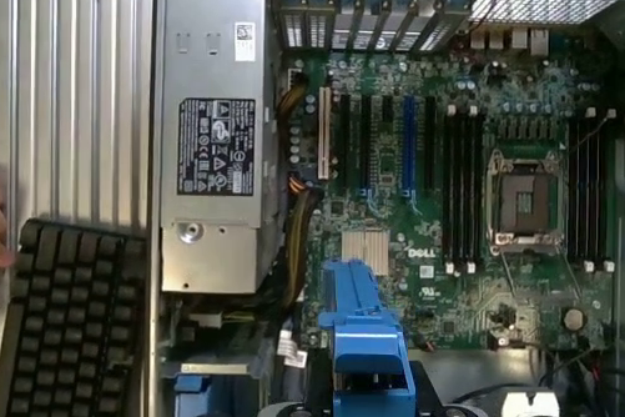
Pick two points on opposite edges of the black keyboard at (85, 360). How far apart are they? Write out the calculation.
Actual size ≈ 12.0 cm
Edges: (1, 346), (132, 369)
Size in pixels = √((132 - 1)² + (369 - 346)²) = 133 px
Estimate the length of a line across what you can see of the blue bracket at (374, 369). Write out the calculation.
Actual size ≈ 1.8 cm
Edges: (332, 374), (410, 366)
Size in pixels = √((410 - 332)² + (374 - 366)²) = 78 px
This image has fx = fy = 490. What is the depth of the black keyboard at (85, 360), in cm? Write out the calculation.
Depth = focal length × actual size / size in pixels = 490 × 12.0 / 133 = 44.2 cm
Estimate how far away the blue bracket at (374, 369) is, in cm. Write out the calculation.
Depth = focal length × actual size / size in pixels = 490 × 1.8 / 78 = 11.3 cm
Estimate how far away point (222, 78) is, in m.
0.325
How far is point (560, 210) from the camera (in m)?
0.479
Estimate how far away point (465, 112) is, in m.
0.469
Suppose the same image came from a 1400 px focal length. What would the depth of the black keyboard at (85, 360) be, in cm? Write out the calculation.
Depth = focal length × actual size / size in pixels = 1400 × 12.0 / 133 = 126.3 cm
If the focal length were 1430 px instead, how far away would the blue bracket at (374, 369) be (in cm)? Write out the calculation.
Depth = focal length × actual size / size in pixels = 1430 × 1.8 / 78 = 33.0 cm
